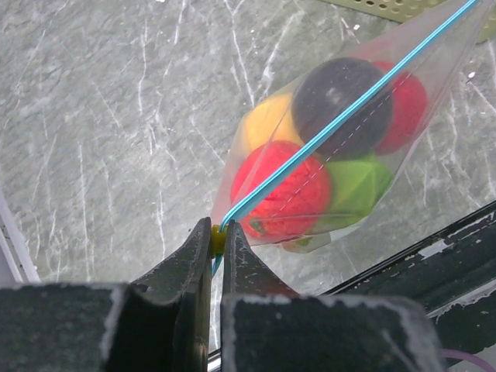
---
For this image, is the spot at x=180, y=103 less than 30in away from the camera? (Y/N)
Y
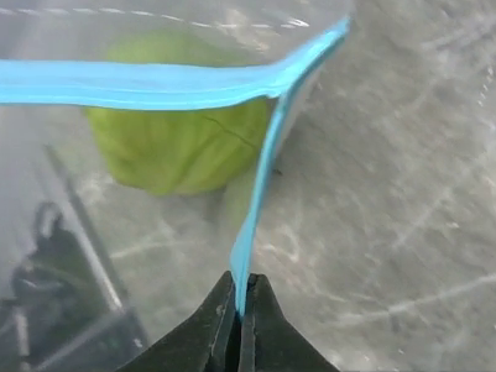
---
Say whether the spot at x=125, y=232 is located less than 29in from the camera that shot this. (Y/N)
Y
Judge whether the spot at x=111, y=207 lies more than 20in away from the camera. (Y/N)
N
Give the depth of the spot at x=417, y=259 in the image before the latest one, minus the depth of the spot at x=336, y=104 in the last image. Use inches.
2.1in
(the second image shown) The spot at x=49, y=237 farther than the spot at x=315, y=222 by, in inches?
3.9in
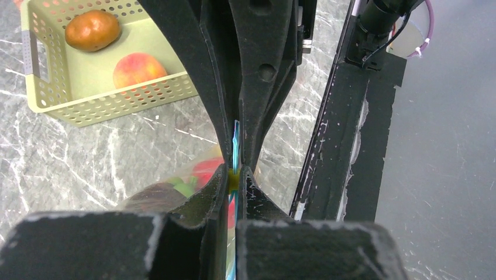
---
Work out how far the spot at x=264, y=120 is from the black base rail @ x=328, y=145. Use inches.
11.3in
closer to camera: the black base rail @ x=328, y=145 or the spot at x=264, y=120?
the spot at x=264, y=120
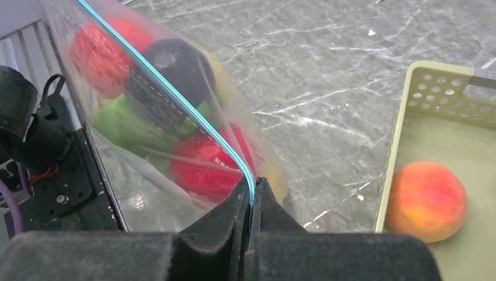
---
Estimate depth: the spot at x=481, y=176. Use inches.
12.6in
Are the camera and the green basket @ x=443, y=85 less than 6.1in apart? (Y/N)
N
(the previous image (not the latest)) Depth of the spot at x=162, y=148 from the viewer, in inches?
16.0in
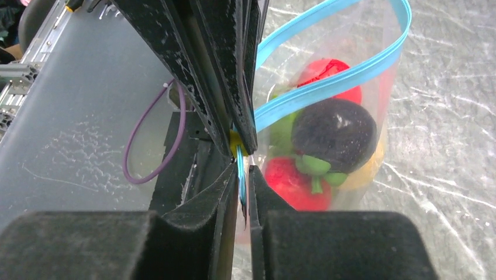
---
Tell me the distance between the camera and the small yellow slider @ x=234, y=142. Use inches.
4.9in
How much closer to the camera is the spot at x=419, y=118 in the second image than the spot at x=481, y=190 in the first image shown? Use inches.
3.2in
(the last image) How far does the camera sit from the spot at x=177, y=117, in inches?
17.5in
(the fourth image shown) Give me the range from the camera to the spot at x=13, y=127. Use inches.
12.7in
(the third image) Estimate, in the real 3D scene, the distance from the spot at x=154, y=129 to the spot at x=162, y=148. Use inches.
1.5in
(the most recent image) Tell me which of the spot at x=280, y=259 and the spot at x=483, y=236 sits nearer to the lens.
the spot at x=280, y=259
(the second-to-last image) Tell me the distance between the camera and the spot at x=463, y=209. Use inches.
10.1in
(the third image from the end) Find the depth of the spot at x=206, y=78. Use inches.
4.9in
